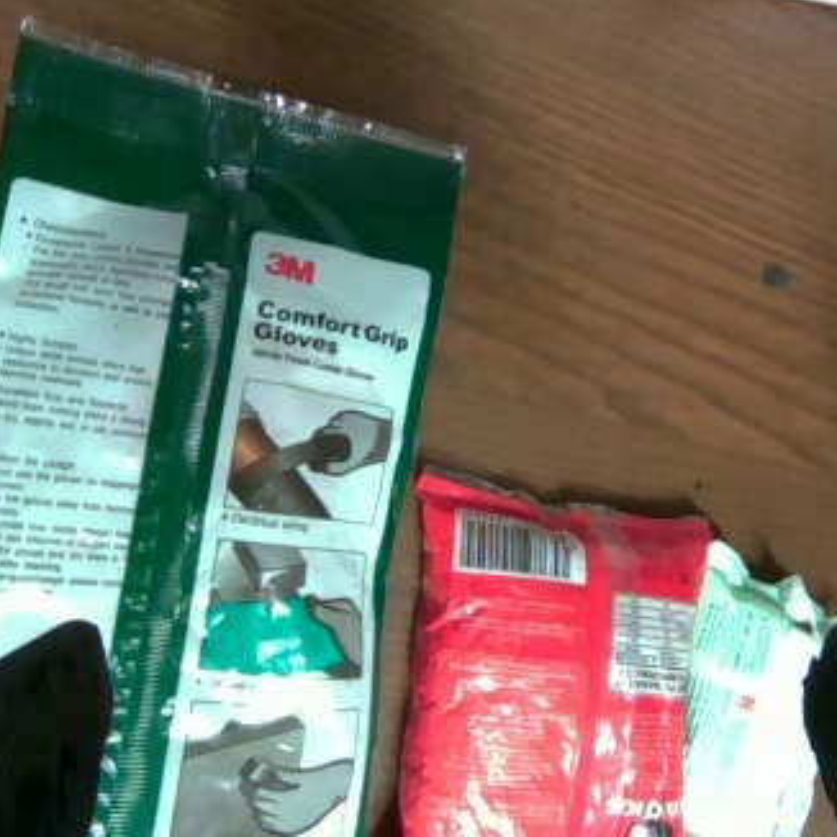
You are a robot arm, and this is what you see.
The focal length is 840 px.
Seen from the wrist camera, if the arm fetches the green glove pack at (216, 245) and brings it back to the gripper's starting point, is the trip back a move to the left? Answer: no
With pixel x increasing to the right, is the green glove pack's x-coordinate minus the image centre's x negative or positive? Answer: negative
